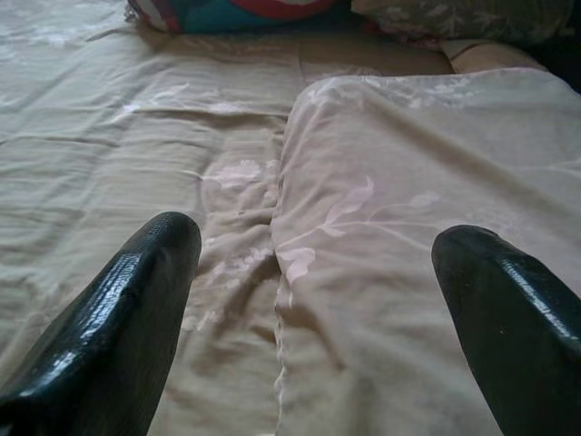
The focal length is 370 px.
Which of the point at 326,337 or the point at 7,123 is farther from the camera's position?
the point at 7,123

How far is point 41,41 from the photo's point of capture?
0.708 metres

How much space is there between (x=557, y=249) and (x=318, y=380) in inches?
8.33

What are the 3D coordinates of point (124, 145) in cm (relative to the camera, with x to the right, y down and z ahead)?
(-24.1, -10.2, 52.1)

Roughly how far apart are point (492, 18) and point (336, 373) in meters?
0.764

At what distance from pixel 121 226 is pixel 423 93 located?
1.292 ft

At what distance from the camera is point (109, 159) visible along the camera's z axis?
49.9 cm

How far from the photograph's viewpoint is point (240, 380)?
1.021ft

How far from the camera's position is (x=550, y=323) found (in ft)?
0.199

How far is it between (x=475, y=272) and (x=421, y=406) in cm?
15.4

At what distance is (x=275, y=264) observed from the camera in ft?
1.272

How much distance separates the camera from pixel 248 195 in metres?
0.470

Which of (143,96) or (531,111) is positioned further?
(143,96)

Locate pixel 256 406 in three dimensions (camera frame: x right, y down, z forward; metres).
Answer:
(-0.030, 0.154, 0.298)

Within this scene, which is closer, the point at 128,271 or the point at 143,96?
the point at 128,271

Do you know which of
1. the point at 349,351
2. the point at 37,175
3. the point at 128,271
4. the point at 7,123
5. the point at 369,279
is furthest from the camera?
the point at 7,123

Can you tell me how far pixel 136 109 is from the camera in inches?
22.80

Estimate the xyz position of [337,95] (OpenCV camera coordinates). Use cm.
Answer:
(5.3, -14.7, 44.4)

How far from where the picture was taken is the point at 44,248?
0.389 metres

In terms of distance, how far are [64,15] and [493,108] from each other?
87.6 cm

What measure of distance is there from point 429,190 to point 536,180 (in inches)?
3.97

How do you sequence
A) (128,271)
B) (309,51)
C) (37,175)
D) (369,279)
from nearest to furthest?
(128,271) < (369,279) < (37,175) < (309,51)

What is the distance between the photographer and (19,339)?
1.047ft
